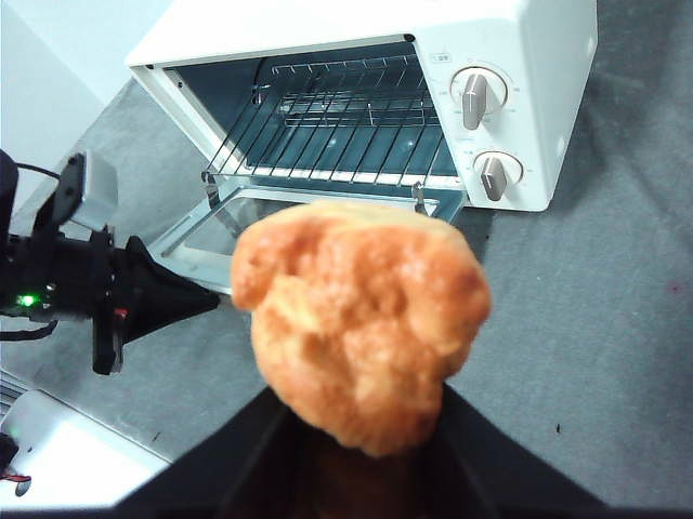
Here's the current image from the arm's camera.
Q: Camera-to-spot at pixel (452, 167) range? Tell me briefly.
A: Looks like 17.8 in.
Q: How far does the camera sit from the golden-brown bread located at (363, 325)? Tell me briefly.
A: Estimated at 3.3 in.
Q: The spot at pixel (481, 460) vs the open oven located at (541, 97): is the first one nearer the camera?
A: Yes
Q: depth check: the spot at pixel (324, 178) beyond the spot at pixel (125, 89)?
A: No
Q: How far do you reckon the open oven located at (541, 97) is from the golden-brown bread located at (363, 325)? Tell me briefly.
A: approx 11.5 in
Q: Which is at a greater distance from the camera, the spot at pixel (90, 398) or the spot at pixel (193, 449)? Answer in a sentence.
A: The spot at pixel (90, 398) lies farther out.
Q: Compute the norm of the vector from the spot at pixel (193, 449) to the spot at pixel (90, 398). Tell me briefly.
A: About 20.3 in.
